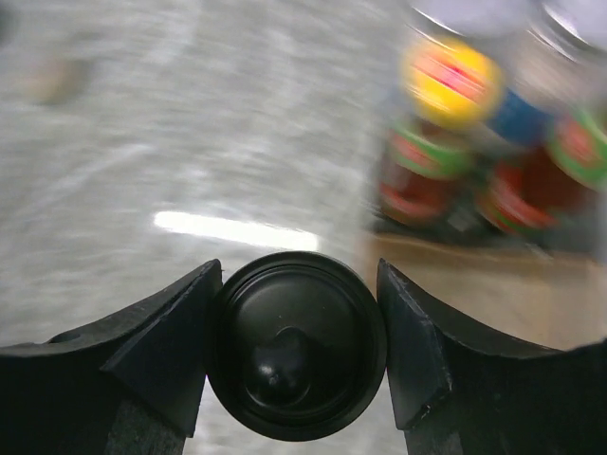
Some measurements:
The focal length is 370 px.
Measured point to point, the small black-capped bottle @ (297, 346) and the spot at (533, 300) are 0.267 m apart.
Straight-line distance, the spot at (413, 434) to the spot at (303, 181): 0.281 m.
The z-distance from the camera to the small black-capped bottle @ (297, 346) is 0.114 m.
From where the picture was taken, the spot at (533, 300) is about 0.303 m away.
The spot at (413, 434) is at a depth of 0.094 m.
